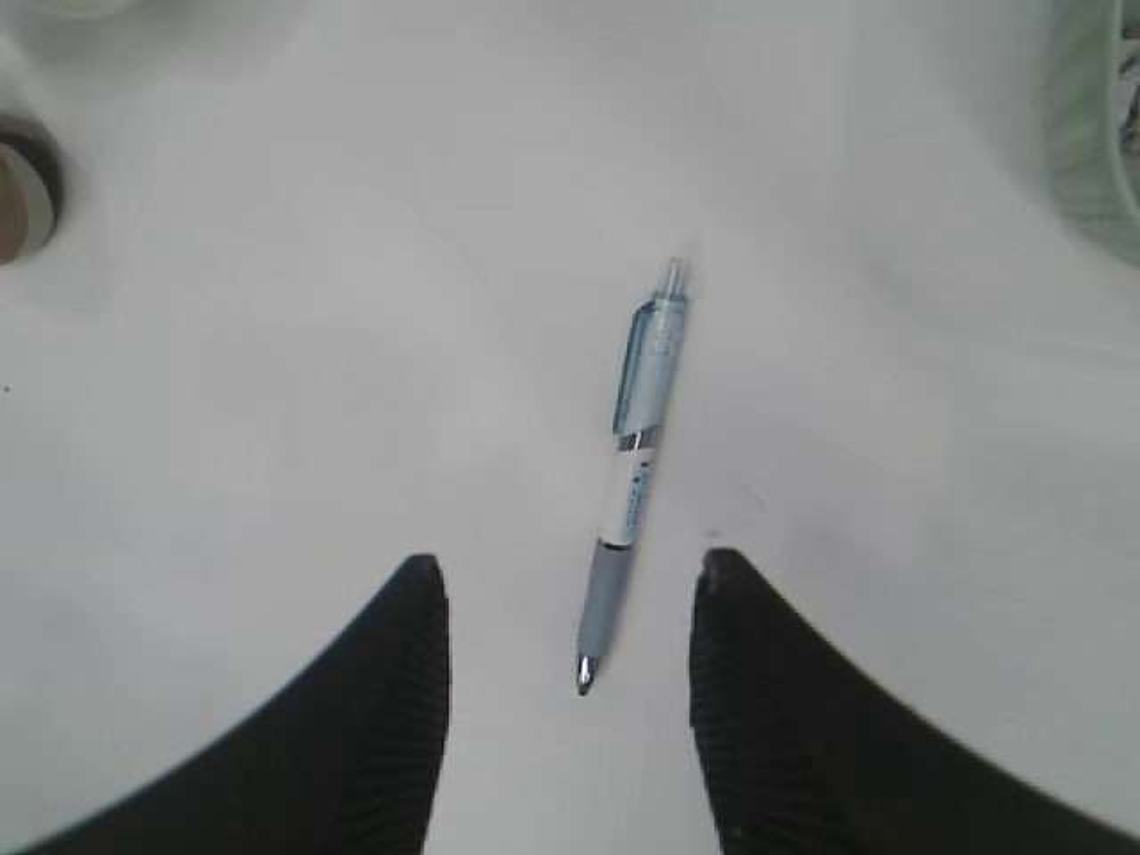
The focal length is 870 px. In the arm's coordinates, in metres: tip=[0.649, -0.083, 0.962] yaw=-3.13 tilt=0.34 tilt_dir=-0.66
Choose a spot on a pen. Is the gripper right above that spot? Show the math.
Pen: at (659, 321)
Going straight down, the gripper lands at: (693, 359)
Error right in the image ~ -0.011 m
Error up in the image ~ 0.012 m
Image right, in the arm's axes = (cos(yaw), sin(yaw)) = (cos(-3.13), sin(-3.13)) = (-1.000, -0.012)
Image up, in the arm's axes = (-sin(yaw), cos(yaw)) = (0.012, -1.000)
Move = error right * image right + error up * image up = -0.011 * (-1.000, -0.012) + 0.012 * (0.012, -1.000) = (0.011, -0.012) m
Goal = tip + move = (0.649, -0.083) + (0.011, -0.012) = (0.660, -0.095) m
Length of the move = sqrt(0.011**2 + (-0.012)**2) = 0.016 m
Lined up (within 0.02 m)? 0.016 < 0.02, so yes
